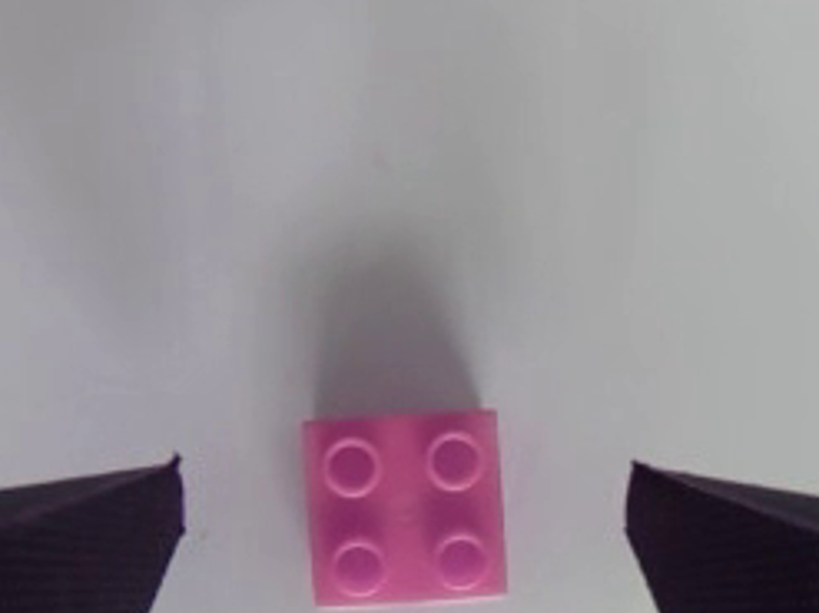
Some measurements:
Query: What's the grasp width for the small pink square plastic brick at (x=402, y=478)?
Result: Approx. 3.0 cm
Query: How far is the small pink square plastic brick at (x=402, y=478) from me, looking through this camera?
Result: Approx. 11.8 cm
